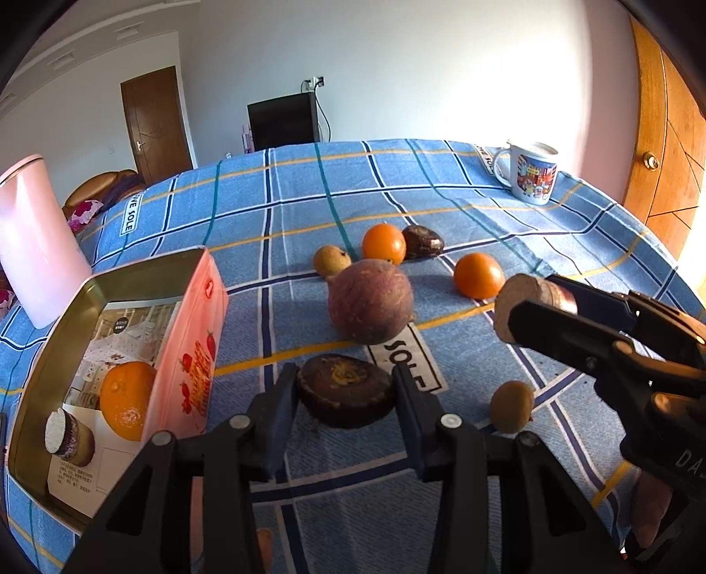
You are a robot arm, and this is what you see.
> how far away is point (x=210, y=496) from the camera in this shot
0.046 m.
> Given point (x=336, y=119) and point (x=510, y=162), return the one closer to the camera.
Point (x=510, y=162) is the nearer one.
> Is point (x=196, y=179) out past 0.7 m from the camera? Yes or no?
no
> How much extra distance from the camera does point (x=363, y=230) have compared with point (x=219, y=397)?
Depth difference is 0.130 m.
> Calculate the distance from point (x=336, y=119) to point (x=510, y=162).
Close to 1.399 m.
> Distance of point (x=291, y=315) from the lens?
It's 0.182 m away.
> Let me check the distance from point (x=210, y=496) to point (x=363, y=230).
My estimate is 0.258 m.
> Work out how far point (x=196, y=179) is from point (x=291, y=315).
Looks like 0.311 m.
